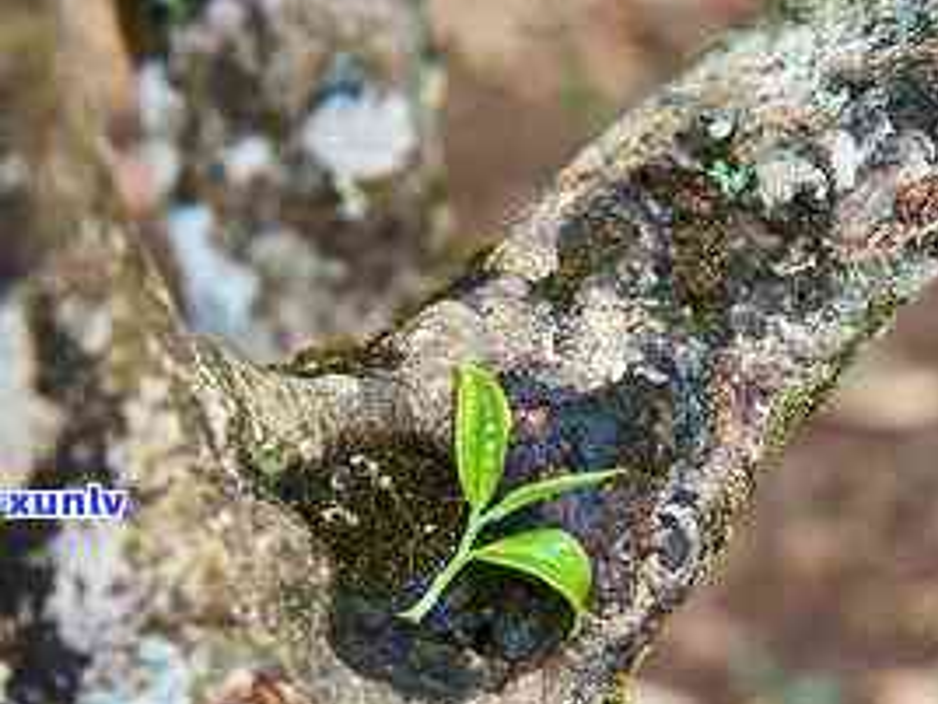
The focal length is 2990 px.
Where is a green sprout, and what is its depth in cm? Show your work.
Pixel: (484, 502)
Edge pixels: (467, 366), (575, 621)
Size in the image = sqrt((575 - 467)^2 + (621 - 366)^2) = 277 px
Real size: about 4.8 cm
Depth = focal length * real size / size in the image = 2990 * 4.8 / 277 = 51.8 cm
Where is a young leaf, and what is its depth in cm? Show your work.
Pixel: (481, 432)
Edge pixels: (481, 369), (481, 509)
Size in the image = 509 - 369 = 140 px
Real size: about 2.4 cm
Depth = focal length * real size / size in the image = 2990 * 2.4 / 140 = 51.3 cm
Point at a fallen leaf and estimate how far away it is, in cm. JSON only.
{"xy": [897, 397], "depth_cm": 117.5}
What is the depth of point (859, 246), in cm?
55.4
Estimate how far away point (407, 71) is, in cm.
71.2
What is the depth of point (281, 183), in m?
0.722
